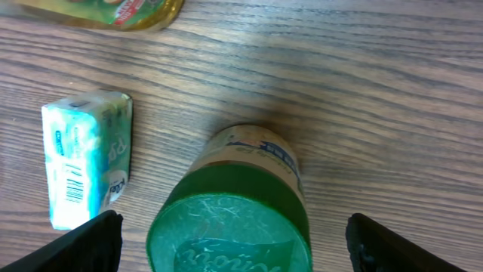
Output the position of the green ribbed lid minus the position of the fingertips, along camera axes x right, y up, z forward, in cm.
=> (-0.3, 0.2, -0.6)
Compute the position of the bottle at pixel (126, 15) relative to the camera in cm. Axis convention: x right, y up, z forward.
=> (-5.1, 5.4, 11.0)
